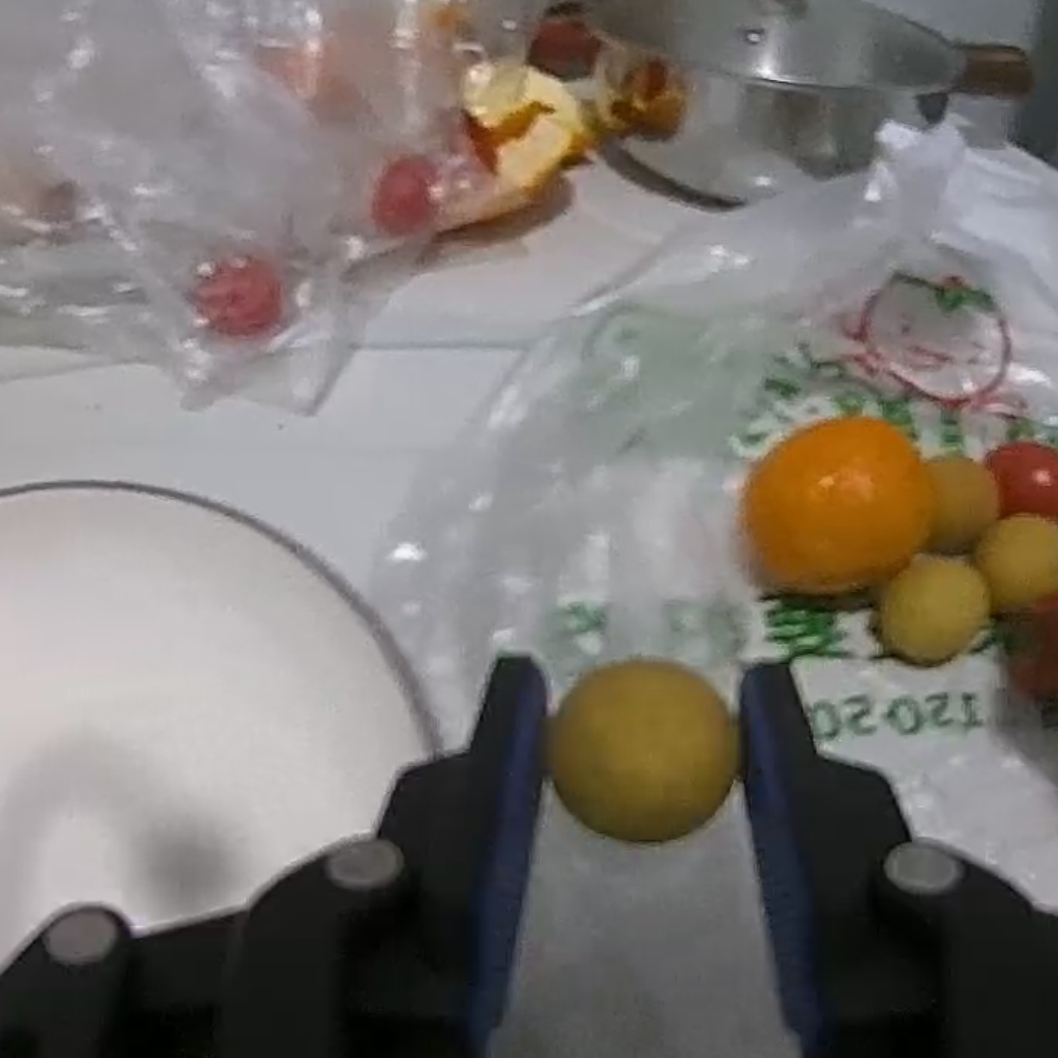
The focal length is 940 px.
Is the steel pot at (738, 89) supposed to come closer to the camera or go farther from the camera to get to the white plate at (22, 708)?
Answer: closer
If the yellow-green fruit at (637, 735) stays put, which way does the orange at (841, 492) go to reach it, right or left?
Answer: left
Which way across the photo must the white plate at (22, 708) be dragged so that it reaches the orange at (841, 492)? Answer right or left.
Answer: right
In the picture, would the steel pot at (738, 89) be moved right or left to get to the white plate at (22, 708)?
Answer: left
hey, quick one: if someone slid the steel pot at (738, 89) over to the orange at (841, 492), would it be getting closer to the camera or farther from it?
Answer: closer
